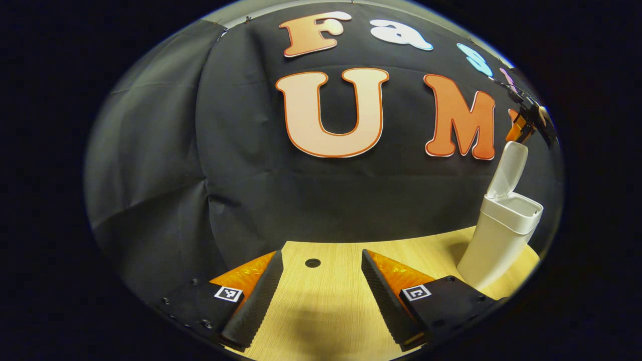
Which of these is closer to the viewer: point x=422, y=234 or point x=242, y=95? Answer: Point x=242, y=95.
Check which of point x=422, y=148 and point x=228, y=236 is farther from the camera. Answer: Point x=228, y=236.
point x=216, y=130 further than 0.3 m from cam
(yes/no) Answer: Yes.
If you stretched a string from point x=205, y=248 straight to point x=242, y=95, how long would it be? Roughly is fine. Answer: 0.62 m.
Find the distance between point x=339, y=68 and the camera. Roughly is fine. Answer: 0.39 m.
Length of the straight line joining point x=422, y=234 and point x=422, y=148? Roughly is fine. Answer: 0.42 m.
